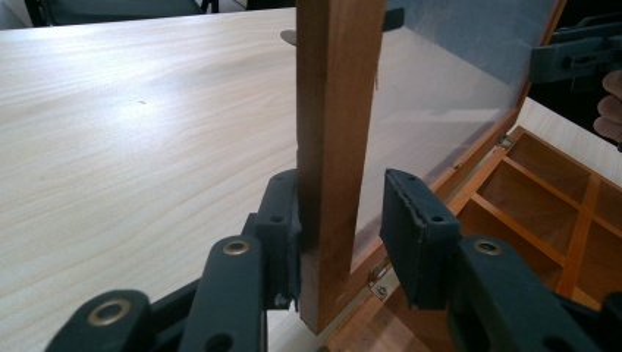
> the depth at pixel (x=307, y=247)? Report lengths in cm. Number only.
8.4
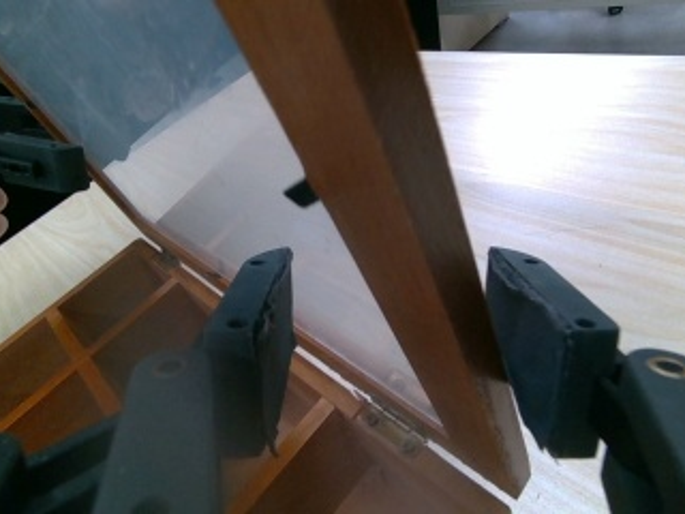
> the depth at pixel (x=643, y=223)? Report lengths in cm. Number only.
24.0
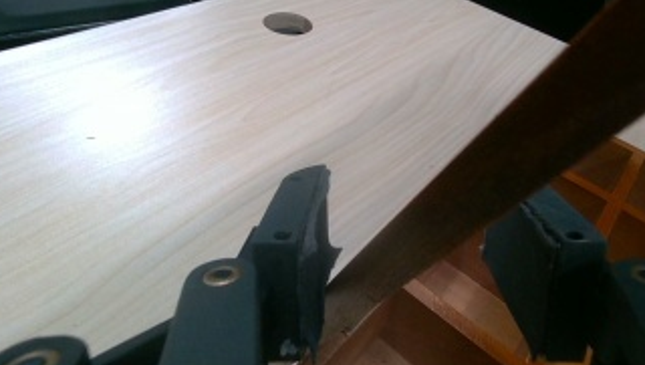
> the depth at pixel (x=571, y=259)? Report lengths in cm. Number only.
6.6
